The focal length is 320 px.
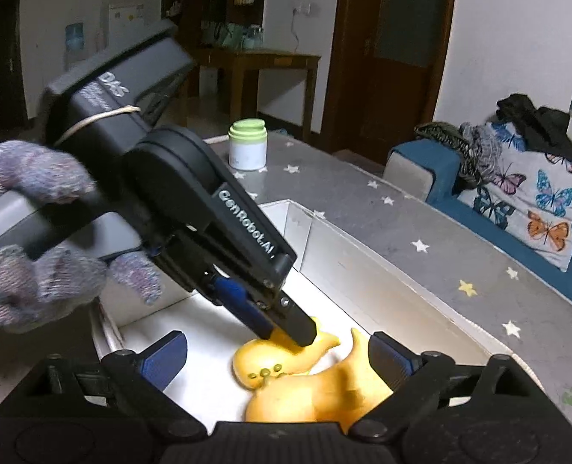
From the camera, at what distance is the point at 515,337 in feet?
0.846

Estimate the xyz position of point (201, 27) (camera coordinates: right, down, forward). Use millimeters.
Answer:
(-1026, -2603, 3296)

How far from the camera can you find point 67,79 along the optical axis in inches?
3.53

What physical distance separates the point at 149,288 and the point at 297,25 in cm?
266.4

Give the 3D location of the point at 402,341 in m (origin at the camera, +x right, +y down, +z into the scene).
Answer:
(0.093, 0.085, 0.230)

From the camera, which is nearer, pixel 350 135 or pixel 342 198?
pixel 342 198

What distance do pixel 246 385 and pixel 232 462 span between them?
0.155 meters

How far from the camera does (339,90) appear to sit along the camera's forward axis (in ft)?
7.160

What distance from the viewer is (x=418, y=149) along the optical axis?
1.172m

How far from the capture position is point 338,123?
235.1cm

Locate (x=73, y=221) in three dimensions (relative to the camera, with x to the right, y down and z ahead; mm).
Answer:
(-89, -6, 112)

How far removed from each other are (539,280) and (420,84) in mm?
1901

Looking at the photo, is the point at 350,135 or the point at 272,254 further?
the point at 350,135

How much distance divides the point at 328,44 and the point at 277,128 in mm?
963

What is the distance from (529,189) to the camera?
108.6 centimetres

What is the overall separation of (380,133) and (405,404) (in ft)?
7.779

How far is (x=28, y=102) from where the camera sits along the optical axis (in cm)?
285.2

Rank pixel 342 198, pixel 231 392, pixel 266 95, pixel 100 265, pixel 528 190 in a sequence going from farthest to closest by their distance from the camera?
pixel 266 95
pixel 528 190
pixel 342 198
pixel 231 392
pixel 100 265

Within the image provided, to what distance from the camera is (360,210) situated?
429 millimetres

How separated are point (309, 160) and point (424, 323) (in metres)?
0.406

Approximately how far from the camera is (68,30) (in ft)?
8.919

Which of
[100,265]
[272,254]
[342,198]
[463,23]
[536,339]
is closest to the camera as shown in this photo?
[100,265]

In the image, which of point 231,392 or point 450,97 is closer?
point 231,392
